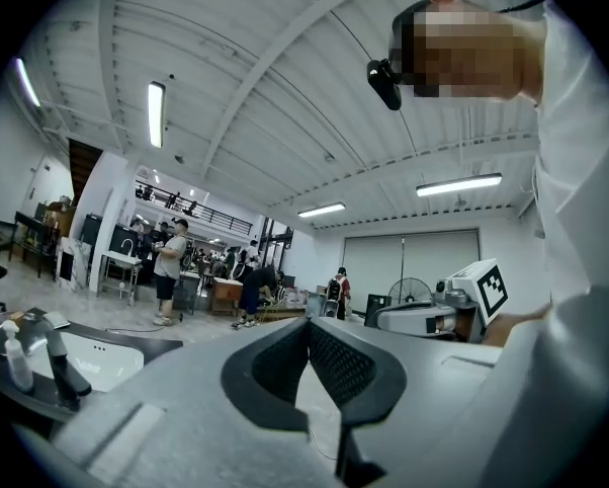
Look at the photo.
depth reading for the spot at (297, 290): 4.96 metres
depth margin the spot at (311, 212) over the spot at (240, 129): 1.54 metres
the spot at (303, 267) compared to the spot at (191, 147), nearer: the spot at (191, 147)
the spot at (264, 159) depth estimate: 2.40 metres
the spot at (287, 281) observed depth: 5.25 metres
the spot at (264, 159) to the spot at (240, 129) dist: 0.69 metres
